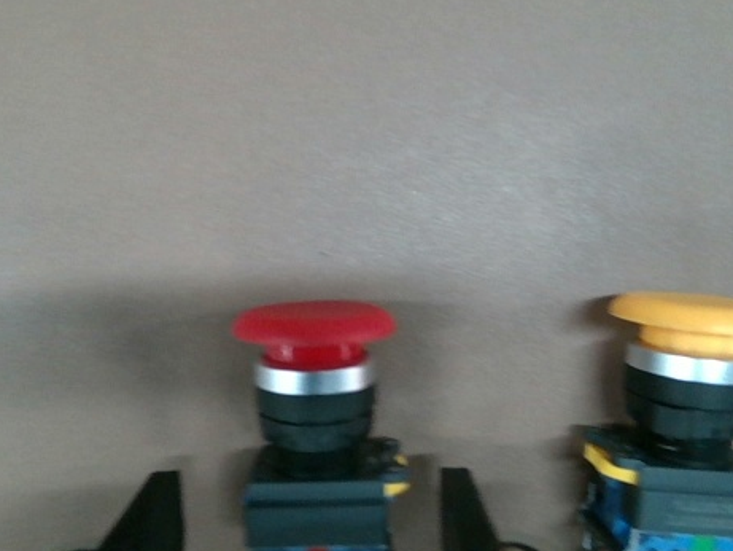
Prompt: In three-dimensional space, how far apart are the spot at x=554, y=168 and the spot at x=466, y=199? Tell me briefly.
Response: roughly 2.5 cm

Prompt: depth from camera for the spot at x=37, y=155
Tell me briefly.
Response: Approximately 16.2 cm.

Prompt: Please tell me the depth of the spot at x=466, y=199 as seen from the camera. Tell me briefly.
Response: It's 16.5 cm away.

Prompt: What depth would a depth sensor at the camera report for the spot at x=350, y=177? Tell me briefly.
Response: Somewhere near 16.5 cm.

